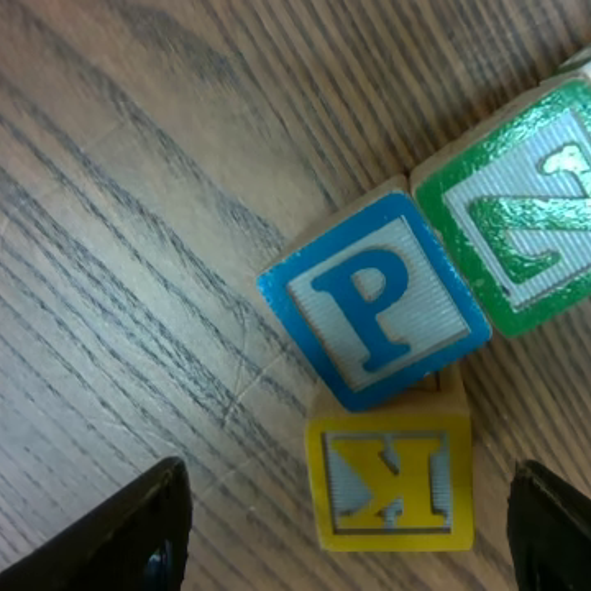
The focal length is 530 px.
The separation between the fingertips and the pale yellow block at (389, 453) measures 1 cm.
